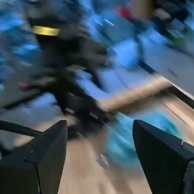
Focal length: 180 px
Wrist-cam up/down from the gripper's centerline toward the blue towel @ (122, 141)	Down.
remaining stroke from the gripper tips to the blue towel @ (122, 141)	316 mm.
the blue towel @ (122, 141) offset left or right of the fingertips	90 mm to the right.
